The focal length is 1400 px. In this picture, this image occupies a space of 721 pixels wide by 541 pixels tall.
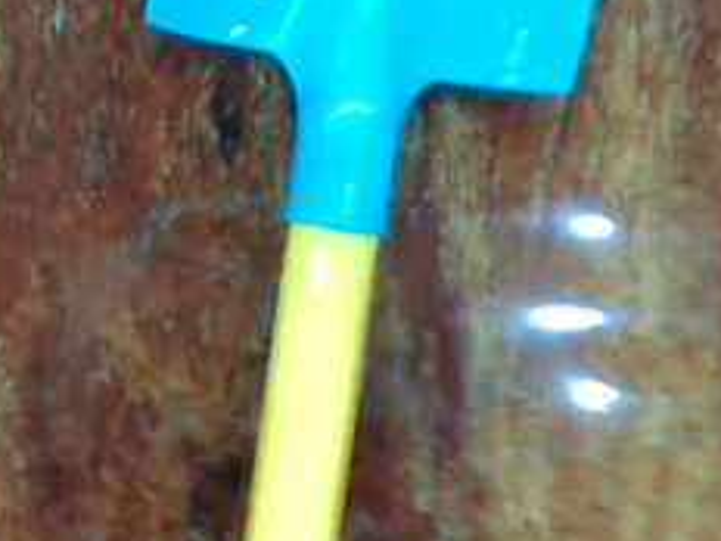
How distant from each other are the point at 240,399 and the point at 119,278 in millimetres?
40

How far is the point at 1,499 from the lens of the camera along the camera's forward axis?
0.319 meters

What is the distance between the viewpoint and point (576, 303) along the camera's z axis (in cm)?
33.7

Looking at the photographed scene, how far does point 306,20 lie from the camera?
0.311 m

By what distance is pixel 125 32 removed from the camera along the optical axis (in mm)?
321

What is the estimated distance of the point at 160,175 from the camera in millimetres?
323

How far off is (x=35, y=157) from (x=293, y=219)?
0.063m

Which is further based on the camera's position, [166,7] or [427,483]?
[427,483]

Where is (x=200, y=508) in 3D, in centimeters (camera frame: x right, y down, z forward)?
(-3.8, 5.6, 32.5)

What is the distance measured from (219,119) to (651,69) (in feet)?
0.334

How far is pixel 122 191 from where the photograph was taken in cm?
32.1

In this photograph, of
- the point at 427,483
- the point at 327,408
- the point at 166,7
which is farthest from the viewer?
the point at 427,483

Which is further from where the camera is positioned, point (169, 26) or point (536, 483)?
point (536, 483)

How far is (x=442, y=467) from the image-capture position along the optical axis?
33.3 cm

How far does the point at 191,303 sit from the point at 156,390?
2.2 centimetres

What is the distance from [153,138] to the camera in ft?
1.057

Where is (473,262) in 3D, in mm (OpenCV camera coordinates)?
(27, -2, 333)

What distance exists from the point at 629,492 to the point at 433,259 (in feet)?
0.242

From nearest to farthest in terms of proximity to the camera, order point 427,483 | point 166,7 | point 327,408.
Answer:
point 327,408
point 166,7
point 427,483

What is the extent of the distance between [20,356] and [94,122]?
2.21 inches

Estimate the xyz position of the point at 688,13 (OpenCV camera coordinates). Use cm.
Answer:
(7.6, -5.9, 33.8)

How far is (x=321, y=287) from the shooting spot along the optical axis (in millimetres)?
297

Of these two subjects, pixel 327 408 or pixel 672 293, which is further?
pixel 672 293
